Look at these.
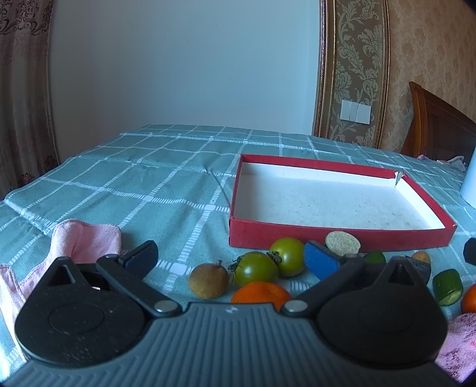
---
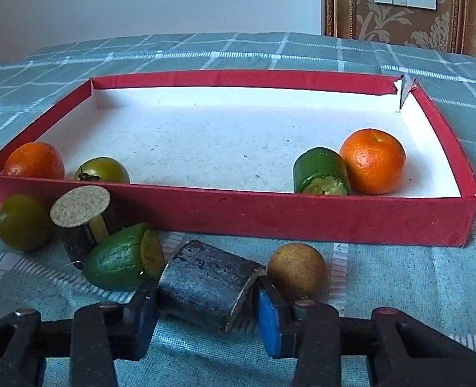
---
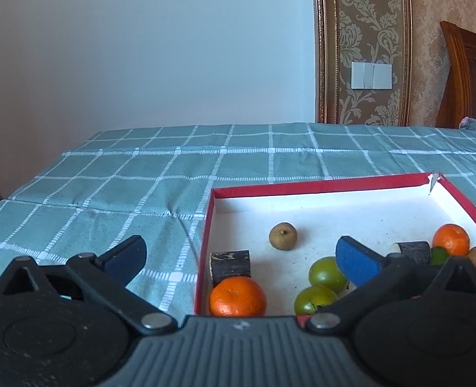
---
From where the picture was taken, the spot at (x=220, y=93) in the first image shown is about 853 mm away.
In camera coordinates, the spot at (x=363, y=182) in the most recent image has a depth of 355 mm.
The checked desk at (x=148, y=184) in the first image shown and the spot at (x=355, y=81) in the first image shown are 947 mm apart.
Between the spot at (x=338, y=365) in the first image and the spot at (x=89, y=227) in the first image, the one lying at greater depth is the spot at (x=89, y=227) in the first image.
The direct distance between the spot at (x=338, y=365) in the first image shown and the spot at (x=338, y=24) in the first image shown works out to 1070 mm.
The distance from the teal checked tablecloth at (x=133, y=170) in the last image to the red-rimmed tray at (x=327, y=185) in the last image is 332 mm.
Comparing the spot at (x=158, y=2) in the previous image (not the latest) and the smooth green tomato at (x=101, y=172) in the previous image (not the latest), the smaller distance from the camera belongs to the smooth green tomato at (x=101, y=172) in the previous image (not the latest).
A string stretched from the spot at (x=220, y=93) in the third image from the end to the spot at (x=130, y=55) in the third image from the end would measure 436 mm.
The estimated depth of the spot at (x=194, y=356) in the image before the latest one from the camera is 147 mm.
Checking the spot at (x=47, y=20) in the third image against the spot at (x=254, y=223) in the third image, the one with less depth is the spot at (x=254, y=223) in the third image.
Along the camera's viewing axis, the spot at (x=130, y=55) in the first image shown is 751 mm out.
